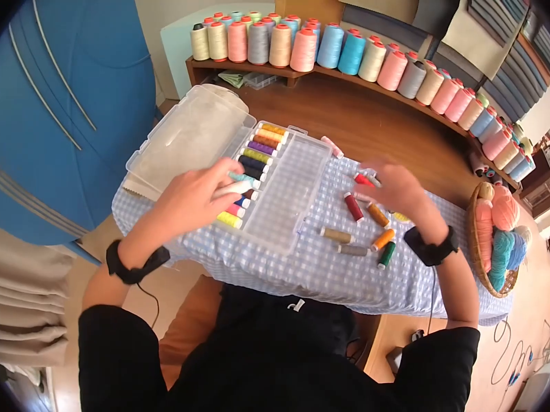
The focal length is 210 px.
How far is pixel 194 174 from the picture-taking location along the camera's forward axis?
0.750ft

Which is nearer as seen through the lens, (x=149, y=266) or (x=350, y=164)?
(x=149, y=266)

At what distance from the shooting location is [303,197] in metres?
0.39

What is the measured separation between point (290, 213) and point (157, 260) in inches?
9.18

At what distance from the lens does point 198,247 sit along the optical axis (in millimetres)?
350

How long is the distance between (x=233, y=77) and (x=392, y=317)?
32.75 inches

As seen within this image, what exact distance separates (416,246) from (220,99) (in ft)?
1.53

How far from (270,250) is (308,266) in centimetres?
7.0

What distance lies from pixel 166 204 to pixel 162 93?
2034 mm

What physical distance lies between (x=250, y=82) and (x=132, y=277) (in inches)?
22.01

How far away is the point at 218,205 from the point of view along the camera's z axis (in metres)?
0.25

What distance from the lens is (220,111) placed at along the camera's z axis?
0.40 meters

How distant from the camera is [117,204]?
0.37 m

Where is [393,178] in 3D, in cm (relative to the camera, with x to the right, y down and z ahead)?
(16.2, -3.8, 25.7)

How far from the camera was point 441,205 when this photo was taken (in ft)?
1.32

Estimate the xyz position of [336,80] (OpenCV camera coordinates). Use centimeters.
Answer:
(20.4, -42.4, 60.0)

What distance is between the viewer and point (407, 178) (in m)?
0.24

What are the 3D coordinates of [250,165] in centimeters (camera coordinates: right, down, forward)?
(-4.2, -6.9, 35.8)

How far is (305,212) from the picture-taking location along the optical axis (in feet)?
1.10
